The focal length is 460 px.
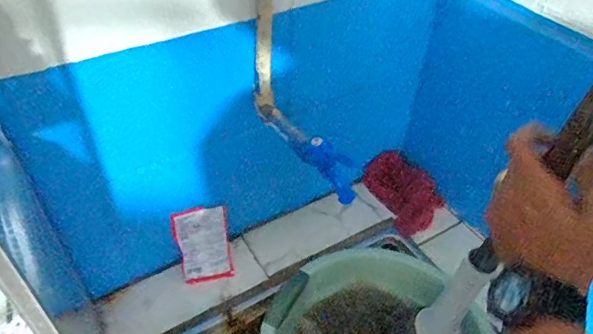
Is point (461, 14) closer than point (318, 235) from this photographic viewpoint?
Yes

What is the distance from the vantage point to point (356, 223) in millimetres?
891

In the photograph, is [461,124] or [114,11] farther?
[461,124]

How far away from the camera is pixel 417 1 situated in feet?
2.425

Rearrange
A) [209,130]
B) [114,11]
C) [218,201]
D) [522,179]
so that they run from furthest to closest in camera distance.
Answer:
[218,201] → [209,130] → [114,11] → [522,179]

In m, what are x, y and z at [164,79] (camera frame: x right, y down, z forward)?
(-0.173, -0.114, 0.596)

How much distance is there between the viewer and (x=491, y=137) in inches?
32.12

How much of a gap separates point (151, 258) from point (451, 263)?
19.11 inches

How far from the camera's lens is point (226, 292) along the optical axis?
0.763 metres

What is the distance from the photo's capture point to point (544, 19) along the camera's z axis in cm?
63.0

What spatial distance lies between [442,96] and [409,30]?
136mm

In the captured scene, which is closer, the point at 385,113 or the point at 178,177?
the point at 178,177

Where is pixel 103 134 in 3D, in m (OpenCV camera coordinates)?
(-0.244, -0.041, 0.577)

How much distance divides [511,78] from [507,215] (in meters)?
0.403

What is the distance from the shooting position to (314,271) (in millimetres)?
777

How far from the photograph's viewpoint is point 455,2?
724mm

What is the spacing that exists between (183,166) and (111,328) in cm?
28.1

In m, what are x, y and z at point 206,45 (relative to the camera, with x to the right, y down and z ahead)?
(-0.117, -0.157, 0.591)

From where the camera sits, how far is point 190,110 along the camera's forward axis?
0.651 metres

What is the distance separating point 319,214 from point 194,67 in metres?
0.410

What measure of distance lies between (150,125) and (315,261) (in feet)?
1.176

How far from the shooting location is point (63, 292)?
0.608 m

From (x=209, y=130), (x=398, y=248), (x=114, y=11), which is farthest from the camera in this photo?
(x=398, y=248)
